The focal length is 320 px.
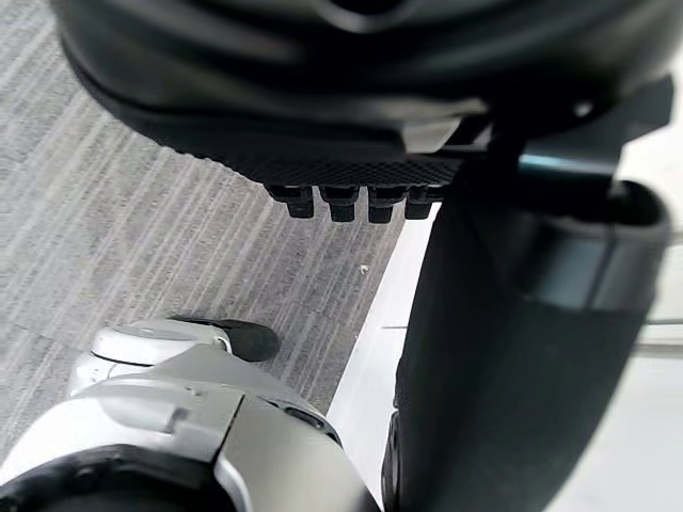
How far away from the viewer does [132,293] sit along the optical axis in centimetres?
53.4

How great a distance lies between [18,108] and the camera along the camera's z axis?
518 mm

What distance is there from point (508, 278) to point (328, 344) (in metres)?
0.60

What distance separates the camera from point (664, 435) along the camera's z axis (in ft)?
0.52

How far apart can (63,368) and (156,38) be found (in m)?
0.66

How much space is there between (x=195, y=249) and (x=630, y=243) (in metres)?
0.62

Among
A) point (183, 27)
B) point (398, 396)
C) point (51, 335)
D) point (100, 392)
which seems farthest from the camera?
point (51, 335)

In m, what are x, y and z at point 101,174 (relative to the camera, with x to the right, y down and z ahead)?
(-0.431, -0.166, 0.540)

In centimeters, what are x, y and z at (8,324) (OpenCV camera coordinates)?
(-53.9, 8.3, 48.2)

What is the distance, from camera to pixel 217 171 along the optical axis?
0.60 m

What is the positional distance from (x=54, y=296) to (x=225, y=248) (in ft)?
0.88

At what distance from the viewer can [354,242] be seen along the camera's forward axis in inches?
26.46

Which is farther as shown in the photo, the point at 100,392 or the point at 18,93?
the point at 18,93

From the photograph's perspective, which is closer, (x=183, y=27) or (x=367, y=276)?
(x=183, y=27)

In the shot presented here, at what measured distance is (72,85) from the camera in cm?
54.6

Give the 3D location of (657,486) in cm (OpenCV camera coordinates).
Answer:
(14.8, 10.5, 15.0)

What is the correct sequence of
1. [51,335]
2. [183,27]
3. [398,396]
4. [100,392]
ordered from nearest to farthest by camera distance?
[183,27] → [398,396] → [100,392] → [51,335]

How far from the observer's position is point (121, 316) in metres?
0.53

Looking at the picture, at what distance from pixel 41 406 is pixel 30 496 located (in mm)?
597

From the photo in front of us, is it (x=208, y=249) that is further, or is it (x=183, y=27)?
(x=208, y=249)

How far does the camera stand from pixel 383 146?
56 millimetres

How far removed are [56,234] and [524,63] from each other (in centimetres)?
69.2

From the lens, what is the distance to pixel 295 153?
0.06 metres
